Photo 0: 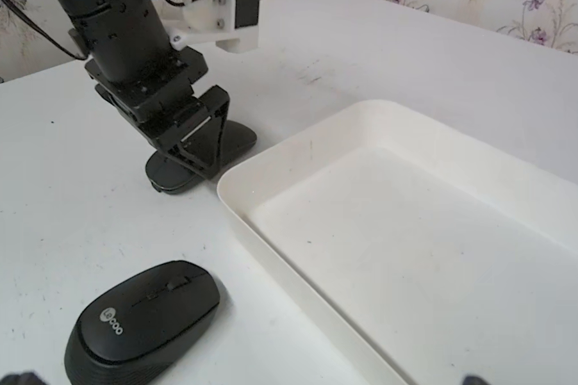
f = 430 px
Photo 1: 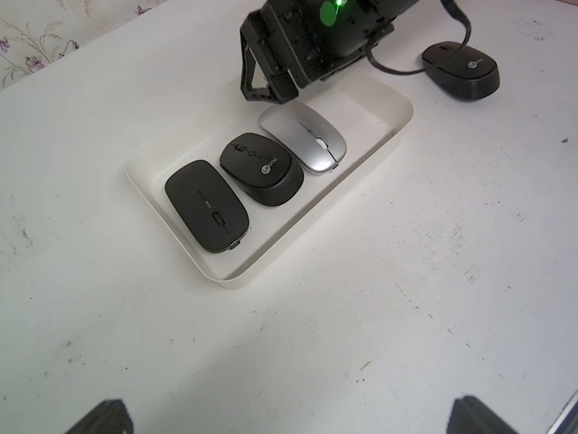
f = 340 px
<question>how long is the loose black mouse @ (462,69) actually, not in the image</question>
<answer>95mm.</answer>
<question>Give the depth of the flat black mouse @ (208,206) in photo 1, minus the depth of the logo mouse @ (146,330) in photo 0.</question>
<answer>85mm.</answer>
